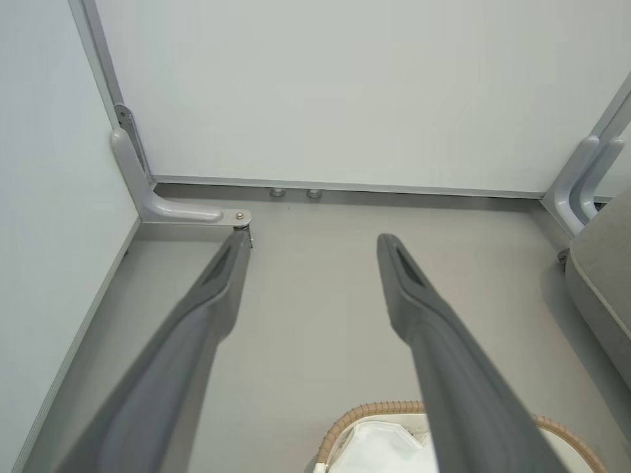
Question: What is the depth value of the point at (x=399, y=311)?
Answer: 9.3 centimeters.

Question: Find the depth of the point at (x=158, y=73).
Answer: 60.0 centimeters.

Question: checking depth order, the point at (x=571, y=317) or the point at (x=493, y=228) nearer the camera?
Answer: The point at (x=571, y=317).

